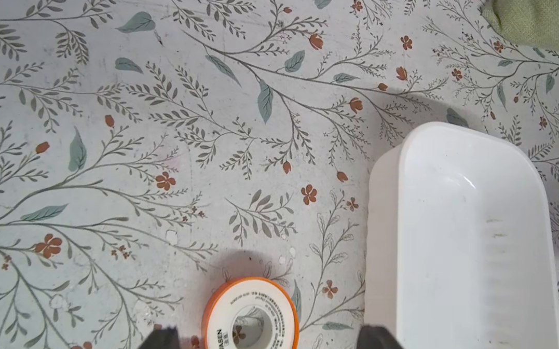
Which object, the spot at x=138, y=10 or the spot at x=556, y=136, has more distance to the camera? spot at x=556, y=136
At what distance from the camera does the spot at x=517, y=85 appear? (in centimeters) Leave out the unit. 42.8
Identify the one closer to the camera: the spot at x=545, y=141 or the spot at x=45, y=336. spot at x=45, y=336
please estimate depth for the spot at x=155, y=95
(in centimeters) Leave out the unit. 28.7
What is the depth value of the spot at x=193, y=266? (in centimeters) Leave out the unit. 27.8
